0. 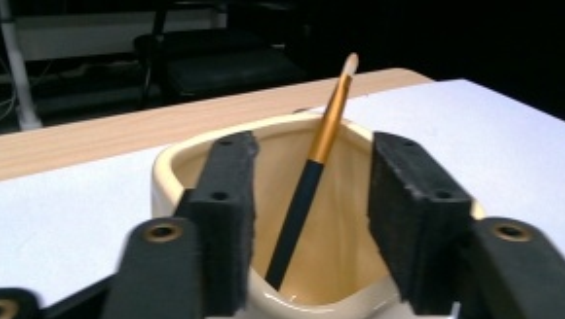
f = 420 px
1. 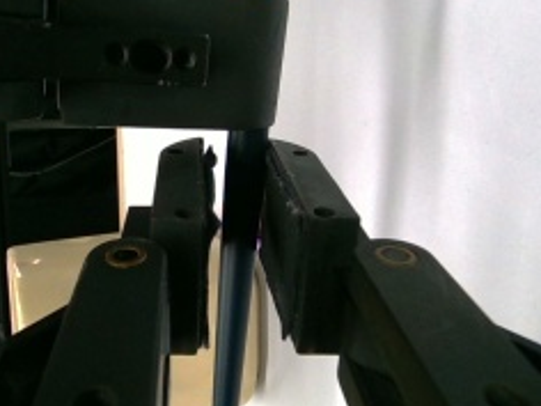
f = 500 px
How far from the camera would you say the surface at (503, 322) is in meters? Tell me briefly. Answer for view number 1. The surface at (503, 322) sits about 0.14 m away.
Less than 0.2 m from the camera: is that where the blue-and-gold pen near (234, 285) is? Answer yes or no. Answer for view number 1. Yes.
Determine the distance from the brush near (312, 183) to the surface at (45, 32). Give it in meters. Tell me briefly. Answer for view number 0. Roughly 1.59 m.
